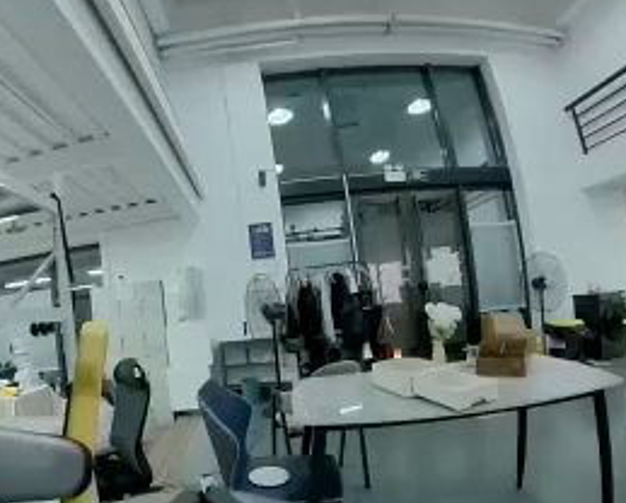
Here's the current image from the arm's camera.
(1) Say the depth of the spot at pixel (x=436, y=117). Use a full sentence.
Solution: By my estimate, the spot at pixel (x=436, y=117) is 5.59 metres from the camera.
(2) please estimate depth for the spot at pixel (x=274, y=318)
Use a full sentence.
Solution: The z-distance from the camera to the spot at pixel (x=274, y=318) is 3.47 metres.
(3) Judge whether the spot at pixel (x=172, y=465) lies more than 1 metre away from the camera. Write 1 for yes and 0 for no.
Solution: 1
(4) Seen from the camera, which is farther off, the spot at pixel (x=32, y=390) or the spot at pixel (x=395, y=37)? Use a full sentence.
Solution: For the spot at pixel (x=32, y=390) versus the spot at pixel (x=395, y=37), the deeper object is the spot at pixel (x=395, y=37).
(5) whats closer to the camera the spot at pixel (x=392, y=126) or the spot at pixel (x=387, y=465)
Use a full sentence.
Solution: Out of the spot at pixel (x=392, y=126) and the spot at pixel (x=387, y=465), closest to the camera is the spot at pixel (x=387, y=465).
